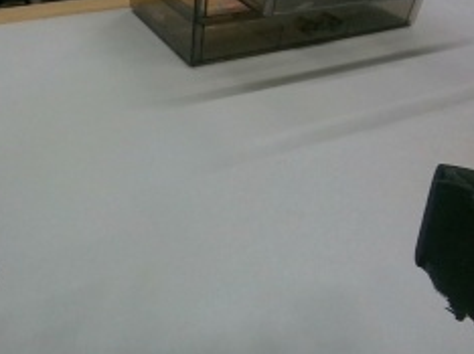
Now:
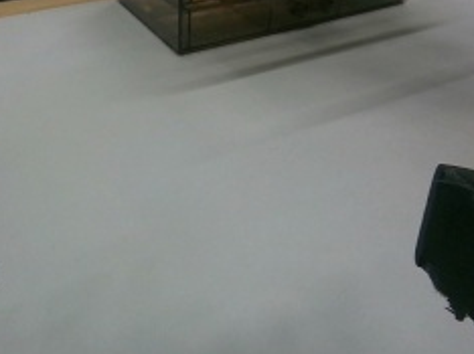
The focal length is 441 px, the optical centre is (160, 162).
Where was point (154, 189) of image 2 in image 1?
[164, 195]
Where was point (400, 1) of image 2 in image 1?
[406, 23]
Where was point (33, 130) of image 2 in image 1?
[47, 133]
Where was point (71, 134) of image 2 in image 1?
[85, 139]
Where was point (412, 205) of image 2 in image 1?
[413, 222]
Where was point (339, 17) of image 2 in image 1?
[347, 36]
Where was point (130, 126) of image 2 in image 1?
[142, 134]
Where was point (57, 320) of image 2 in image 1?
[68, 317]
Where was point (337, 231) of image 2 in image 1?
[340, 244]
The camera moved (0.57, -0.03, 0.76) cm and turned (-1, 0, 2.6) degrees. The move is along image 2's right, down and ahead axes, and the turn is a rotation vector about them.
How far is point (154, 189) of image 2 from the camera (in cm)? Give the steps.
Same point in image 1: (164, 195)
Lens distortion: small
With the camera's turn undone = (164, 195) rotated by (1, 0, -2.6) degrees = (165, 187)
Parallax in x = 165 - 154 = 11 px
Pixels from centre = 165 - 160 = 5 px
Depth = (focal length × move right - pixels from centre × move ahead) / parallax = (441 × 0.57 - 5 × 0.76) / 11 = (251.37 - 3.8) / 11 = 247.57 / 11 = 22.5 cm
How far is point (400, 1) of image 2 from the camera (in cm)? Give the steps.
Same point in image 1: (406, 23)
Lens distortion: small
With the camera's turn undone = (406, 23) rotated by (1, 0, -2.6) degrees = (401, 3)
Parallax in y = 3 - 1 = 2 px, too small to triangulate
Depth ≈ 40.2 cm
